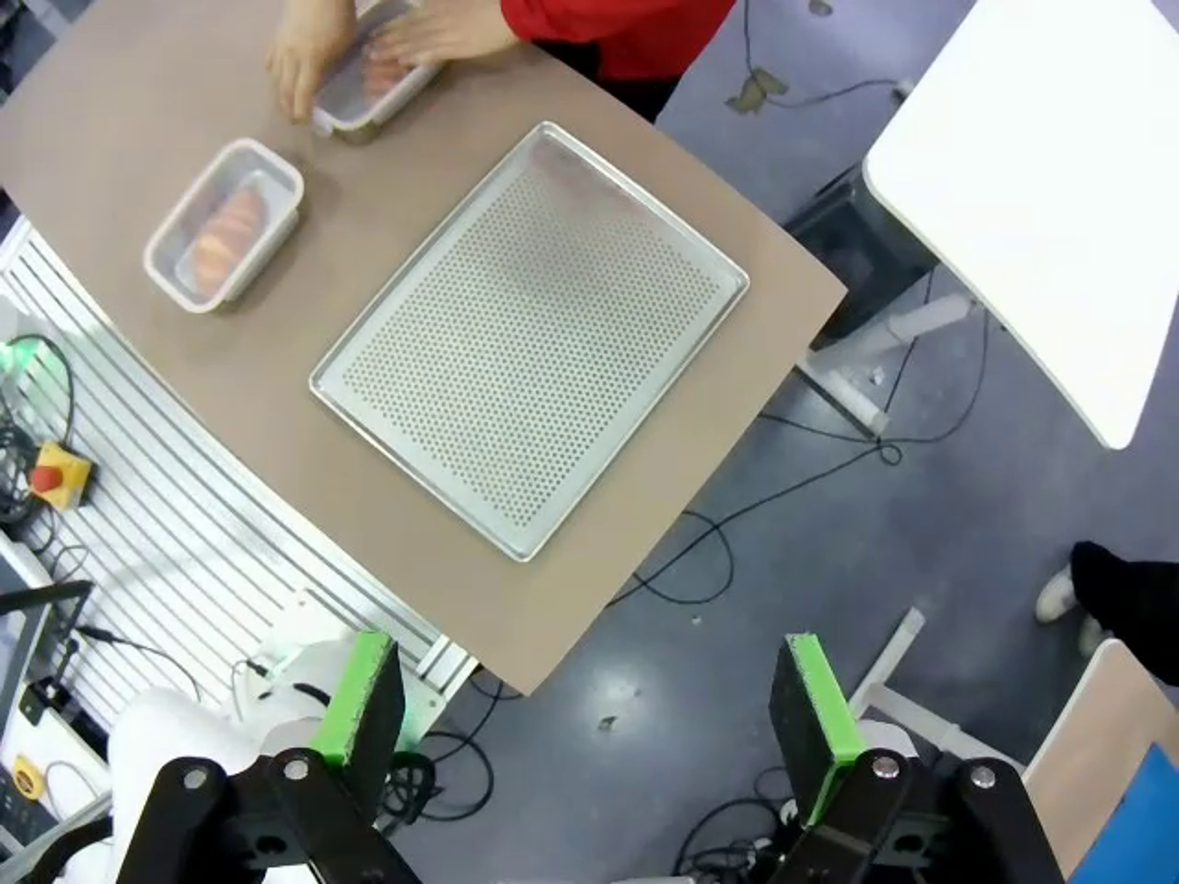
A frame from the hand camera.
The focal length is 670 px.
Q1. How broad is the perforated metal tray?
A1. 409 millimeters

